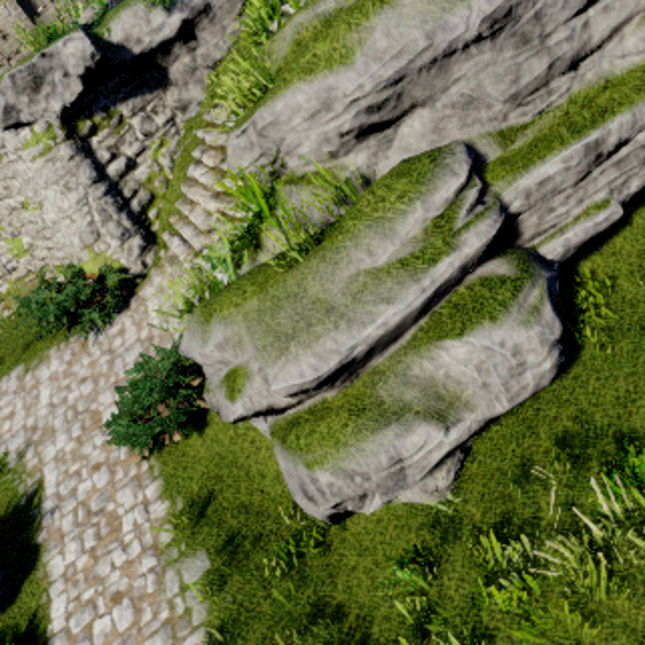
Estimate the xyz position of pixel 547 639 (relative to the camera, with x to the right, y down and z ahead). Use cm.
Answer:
(194, 274, 512)

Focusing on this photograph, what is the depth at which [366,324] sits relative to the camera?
597cm

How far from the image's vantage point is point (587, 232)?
7269 mm

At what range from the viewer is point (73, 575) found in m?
8.51

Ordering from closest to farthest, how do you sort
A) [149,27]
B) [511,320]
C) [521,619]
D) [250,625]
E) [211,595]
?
[521,619] < [511,320] < [250,625] < [211,595] < [149,27]

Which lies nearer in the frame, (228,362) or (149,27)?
(228,362)

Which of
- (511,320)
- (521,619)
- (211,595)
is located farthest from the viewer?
(211,595)

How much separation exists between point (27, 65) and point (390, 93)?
8.83 meters

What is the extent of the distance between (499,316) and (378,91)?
8.90ft

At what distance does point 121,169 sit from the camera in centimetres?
1442

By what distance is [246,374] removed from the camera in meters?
6.81

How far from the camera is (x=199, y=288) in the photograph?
26.6 feet

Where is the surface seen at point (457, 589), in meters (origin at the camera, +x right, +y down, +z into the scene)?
(1.32, 2.63, 5.93)

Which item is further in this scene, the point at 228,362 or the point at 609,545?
the point at 228,362

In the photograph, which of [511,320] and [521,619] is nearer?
[521,619]

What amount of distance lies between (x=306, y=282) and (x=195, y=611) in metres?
3.98

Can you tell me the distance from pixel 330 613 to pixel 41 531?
17.7ft

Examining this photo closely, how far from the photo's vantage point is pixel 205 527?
313 inches

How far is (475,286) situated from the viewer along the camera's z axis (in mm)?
6489

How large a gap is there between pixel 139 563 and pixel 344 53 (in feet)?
21.2

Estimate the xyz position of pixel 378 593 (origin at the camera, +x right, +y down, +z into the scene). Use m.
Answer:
(0.60, 2.89, 6.43)

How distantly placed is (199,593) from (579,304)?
18.9ft

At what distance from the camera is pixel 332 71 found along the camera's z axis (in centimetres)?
704
